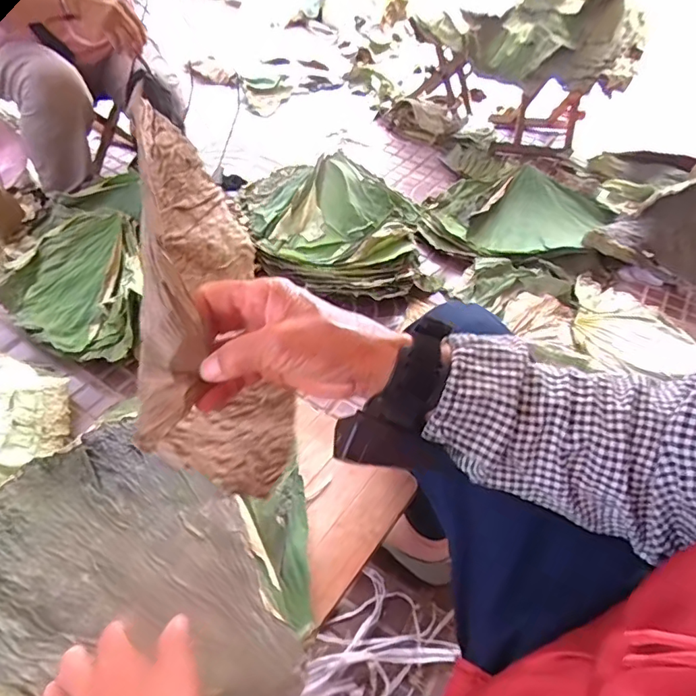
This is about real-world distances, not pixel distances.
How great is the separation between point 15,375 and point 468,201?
1.11 m

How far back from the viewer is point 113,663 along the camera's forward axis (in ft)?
1.19

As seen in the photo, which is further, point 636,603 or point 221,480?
point 221,480

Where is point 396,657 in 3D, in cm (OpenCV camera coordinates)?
(6.7, 42.6, 69.0)

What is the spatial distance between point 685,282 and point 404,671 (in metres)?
1.19

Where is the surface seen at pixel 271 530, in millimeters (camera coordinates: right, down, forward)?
(-79, 187, 515)

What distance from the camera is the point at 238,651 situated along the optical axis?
0.43 m

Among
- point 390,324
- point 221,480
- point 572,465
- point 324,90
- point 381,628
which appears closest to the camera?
point 572,465

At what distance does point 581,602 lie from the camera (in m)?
0.37

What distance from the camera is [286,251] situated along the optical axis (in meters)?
1.18

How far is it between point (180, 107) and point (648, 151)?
55.46 inches

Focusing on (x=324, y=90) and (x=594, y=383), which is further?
(x=324, y=90)

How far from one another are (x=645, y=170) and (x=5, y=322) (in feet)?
5.70

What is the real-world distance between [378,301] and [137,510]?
2.448ft

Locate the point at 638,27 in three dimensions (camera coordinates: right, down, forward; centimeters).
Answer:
(71.7, -79.2, 123.9)

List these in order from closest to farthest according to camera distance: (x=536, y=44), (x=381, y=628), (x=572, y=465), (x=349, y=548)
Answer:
(x=572, y=465) < (x=349, y=548) < (x=381, y=628) < (x=536, y=44)

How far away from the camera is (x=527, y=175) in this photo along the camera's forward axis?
1.42m

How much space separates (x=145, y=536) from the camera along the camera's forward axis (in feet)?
1.64

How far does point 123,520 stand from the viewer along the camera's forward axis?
50.6 centimetres

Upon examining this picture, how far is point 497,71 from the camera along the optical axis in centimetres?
152.6

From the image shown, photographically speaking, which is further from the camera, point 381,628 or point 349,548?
point 381,628

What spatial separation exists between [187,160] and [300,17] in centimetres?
234.6

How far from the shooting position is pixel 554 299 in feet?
3.83
